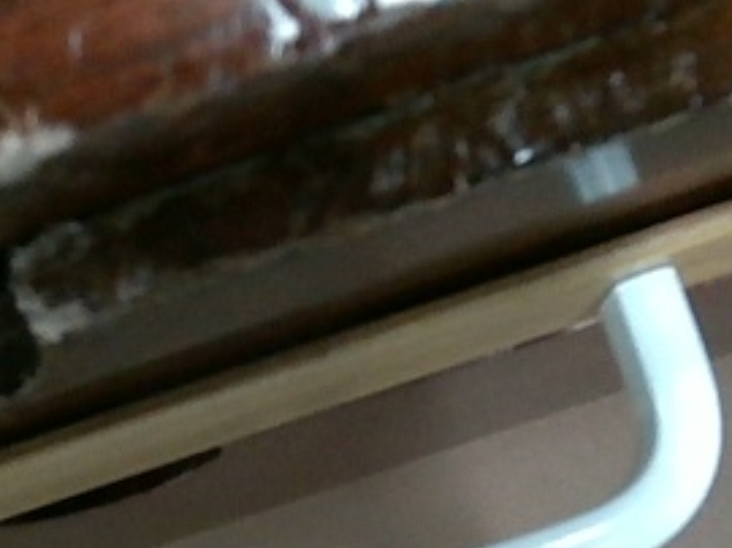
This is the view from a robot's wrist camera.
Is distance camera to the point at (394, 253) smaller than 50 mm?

no

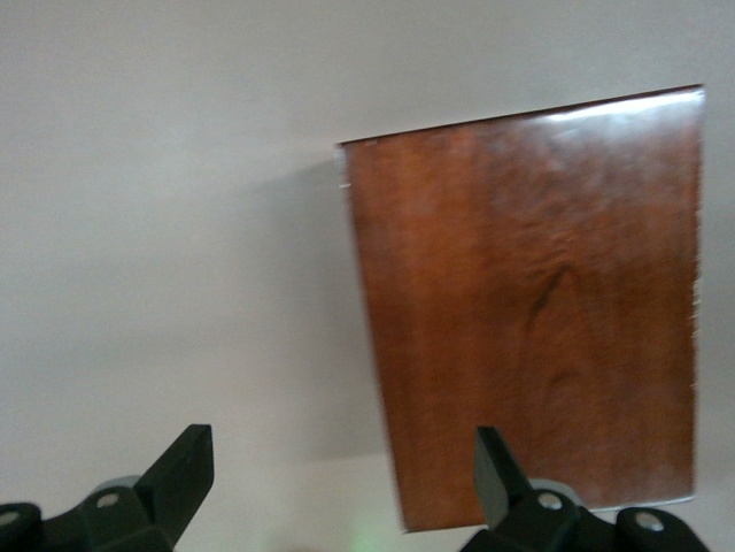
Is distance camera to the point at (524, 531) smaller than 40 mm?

no

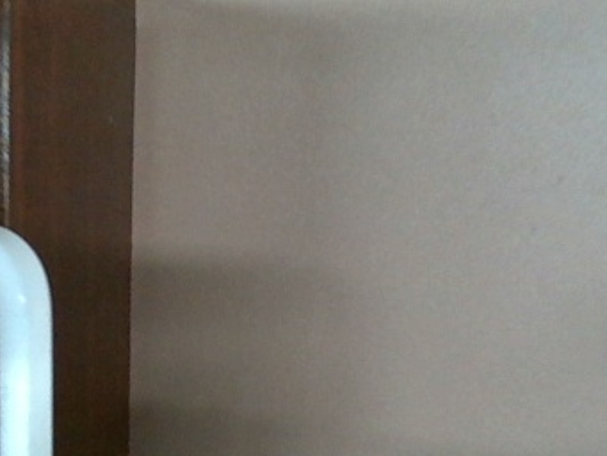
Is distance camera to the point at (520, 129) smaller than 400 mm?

yes

